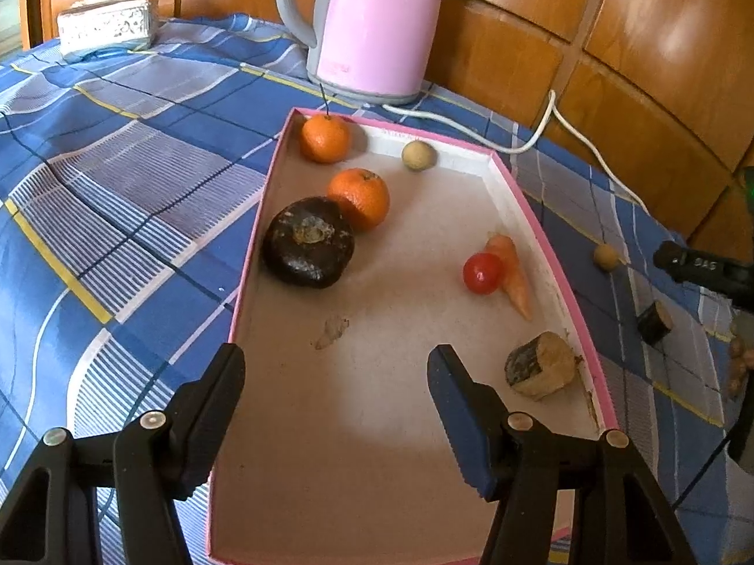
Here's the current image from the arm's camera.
Of the two objects the red tomato at (484, 270) and the dark round fruit at (307, 247), which is shorter lengthwise in real life? The red tomato
Could you check if the red tomato at (484, 270) is to the left or right of the dark round fruit at (307, 247) in this image? Right
The dark round fruit at (307, 247) won't move. To reach it, does the silver tissue box at (120, 22) go up or down in the image? Down
In the picture, would the pink kettle be moved right or left to get to the silver tissue box at (120, 22)? Left
Relative to the red tomato at (484, 270), tell me if the pink-rimmed tray at (339, 483) is right or left in the image. Left
i need to know: does the pink kettle go farther from the camera or closer to the camera when it's moved to the pink-rimmed tray at (339, 483)? Closer
Relative to where the pink kettle is, is the red tomato at (484, 270) closer to the lens or farther from it? Closer
Camera-relative depth: does the silver tissue box at (120, 22) move closer or farther to get to the red tomato at (484, 270)? Closer
